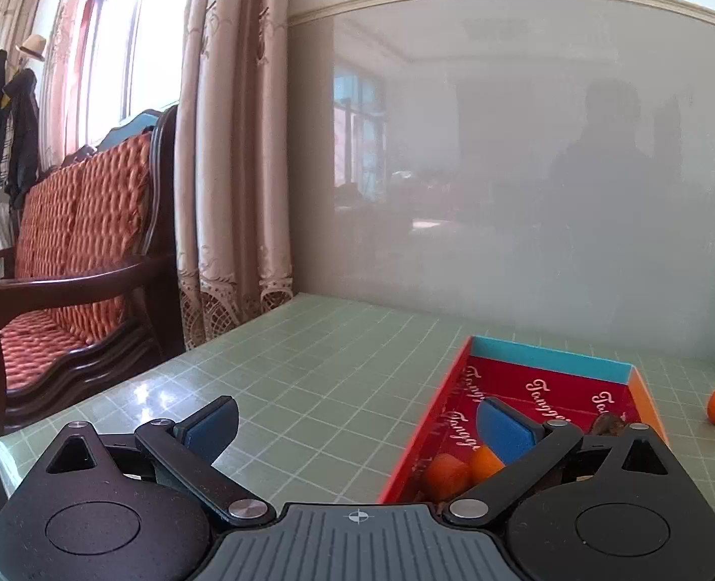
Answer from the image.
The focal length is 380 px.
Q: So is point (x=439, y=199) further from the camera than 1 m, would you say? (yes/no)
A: no
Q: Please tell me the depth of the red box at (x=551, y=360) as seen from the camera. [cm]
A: 30.9 cm
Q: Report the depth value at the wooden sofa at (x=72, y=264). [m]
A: 0.847 m
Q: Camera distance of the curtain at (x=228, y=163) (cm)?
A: 58.1 cm
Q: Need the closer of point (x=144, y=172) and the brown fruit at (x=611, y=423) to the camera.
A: the brown fruit at (x=611, y=423)
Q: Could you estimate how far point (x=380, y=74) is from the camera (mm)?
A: 551 mm
